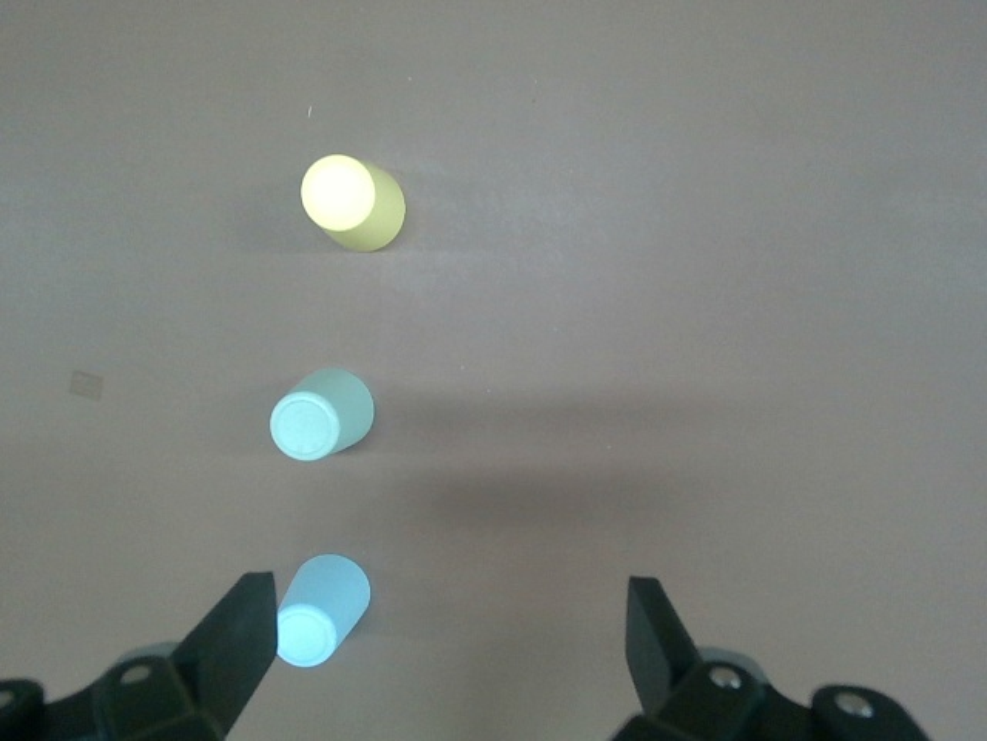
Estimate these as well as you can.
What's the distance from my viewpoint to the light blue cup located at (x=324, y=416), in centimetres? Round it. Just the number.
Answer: 47
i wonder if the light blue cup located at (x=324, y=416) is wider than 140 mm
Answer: no
